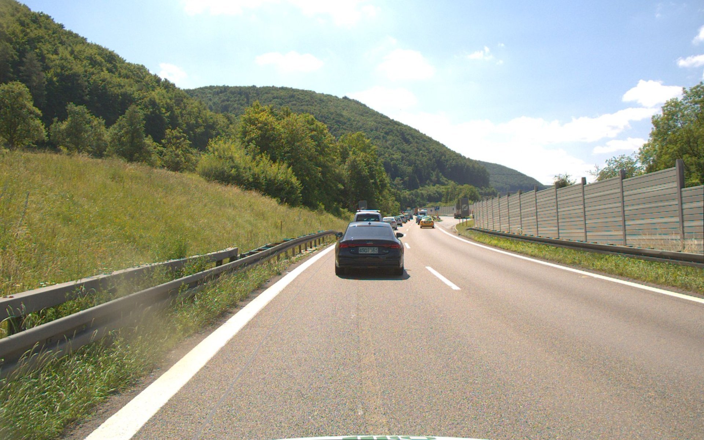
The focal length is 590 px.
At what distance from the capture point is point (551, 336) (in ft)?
26.3

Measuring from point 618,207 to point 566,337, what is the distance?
628 inches

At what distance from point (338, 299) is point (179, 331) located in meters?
4.57

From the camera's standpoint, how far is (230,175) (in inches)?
2382

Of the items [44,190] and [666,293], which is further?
[44,190]

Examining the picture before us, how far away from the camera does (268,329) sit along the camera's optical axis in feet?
27.0

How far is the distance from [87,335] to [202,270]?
16.3ft

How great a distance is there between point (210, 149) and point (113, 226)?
156 feet

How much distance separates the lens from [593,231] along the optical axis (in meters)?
24.7

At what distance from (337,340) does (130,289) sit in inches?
107

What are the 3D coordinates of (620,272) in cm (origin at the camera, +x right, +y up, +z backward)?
(718, -148, -1619)

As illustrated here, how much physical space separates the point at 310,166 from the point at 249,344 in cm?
7207

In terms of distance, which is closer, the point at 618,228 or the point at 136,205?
the point at 618,228

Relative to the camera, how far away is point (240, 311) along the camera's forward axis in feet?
31.7

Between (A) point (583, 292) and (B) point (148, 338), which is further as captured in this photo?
(A) point (583, 292)

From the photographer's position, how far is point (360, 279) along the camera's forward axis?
1508 centimetres

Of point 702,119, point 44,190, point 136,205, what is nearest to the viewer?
point 44,190

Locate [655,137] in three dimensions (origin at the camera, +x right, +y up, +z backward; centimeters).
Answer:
(3661, 927, -7293)

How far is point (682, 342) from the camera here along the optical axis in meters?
7.48

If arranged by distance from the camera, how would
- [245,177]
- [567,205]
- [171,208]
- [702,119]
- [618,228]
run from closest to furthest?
1. [618,228]
2. [171,208]
3. [567,205]
4. [245,177]
5. [702,119]

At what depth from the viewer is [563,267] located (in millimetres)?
18730

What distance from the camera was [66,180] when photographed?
63.9 feet

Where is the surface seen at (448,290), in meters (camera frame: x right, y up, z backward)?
(1.97, -1.54, -12.83)
